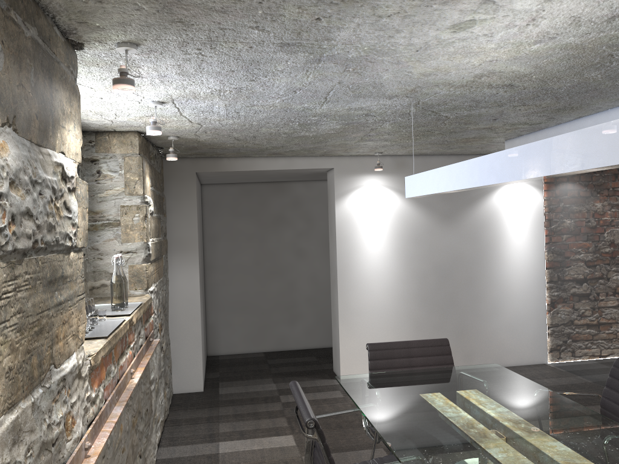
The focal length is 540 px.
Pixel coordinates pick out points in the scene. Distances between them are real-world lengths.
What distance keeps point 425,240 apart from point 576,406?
3.11m

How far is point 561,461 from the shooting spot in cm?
174

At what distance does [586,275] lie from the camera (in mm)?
4869

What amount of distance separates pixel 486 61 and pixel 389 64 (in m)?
0.40

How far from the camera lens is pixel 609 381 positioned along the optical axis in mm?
2486

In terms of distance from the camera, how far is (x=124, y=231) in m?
3.50

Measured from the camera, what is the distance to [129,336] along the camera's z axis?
269 cm

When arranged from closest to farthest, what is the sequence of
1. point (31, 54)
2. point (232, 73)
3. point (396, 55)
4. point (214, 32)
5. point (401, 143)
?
point (31, 54)
point (214, 32)
point (396, 55)
point (232, 73)
point (401, 143)

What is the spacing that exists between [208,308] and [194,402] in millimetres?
1760

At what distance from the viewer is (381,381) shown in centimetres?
267

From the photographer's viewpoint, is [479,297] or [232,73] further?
[479,297]

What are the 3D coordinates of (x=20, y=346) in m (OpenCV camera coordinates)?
(-0.68, 0.27, 1.27)

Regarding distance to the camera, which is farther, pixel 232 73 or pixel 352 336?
pixel 352 336

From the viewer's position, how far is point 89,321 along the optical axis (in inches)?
92.2

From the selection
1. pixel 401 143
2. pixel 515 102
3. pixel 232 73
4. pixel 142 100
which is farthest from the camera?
pixel 401 143

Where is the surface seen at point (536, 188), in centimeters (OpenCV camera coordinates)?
(231, -45, 546)

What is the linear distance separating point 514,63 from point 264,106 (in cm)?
129

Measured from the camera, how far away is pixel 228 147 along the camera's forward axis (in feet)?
14.2

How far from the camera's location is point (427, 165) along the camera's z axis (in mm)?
5268

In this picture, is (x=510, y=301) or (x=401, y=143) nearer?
(x=401, y=143)

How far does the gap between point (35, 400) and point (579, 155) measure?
1.57 meters

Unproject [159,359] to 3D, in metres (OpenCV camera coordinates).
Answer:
(-1.09, 0.93, 3.88)

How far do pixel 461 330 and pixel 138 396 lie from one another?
3.44 m
